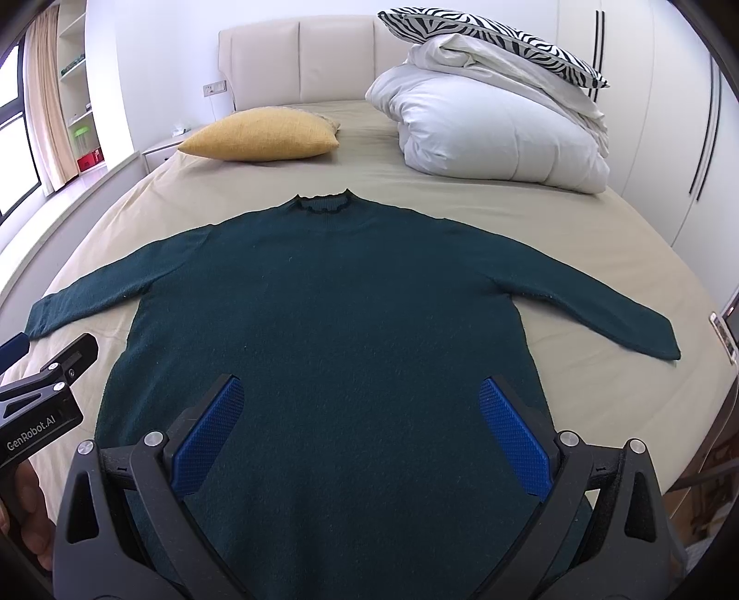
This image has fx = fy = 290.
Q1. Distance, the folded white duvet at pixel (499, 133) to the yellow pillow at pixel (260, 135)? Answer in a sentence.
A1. The estimated distance from the yellow pillow at pixel (260, 135) to the folded white duvet at pixel (499, 133) is 21.7 in.

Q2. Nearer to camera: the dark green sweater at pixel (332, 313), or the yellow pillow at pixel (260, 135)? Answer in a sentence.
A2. Checking the dark green sweater at pixel (332, 313) against the yellow pillow at pixel (260, 135), the one with less depth is the dark green sweater.

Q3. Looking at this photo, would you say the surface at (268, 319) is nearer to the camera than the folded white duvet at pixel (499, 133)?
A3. yes

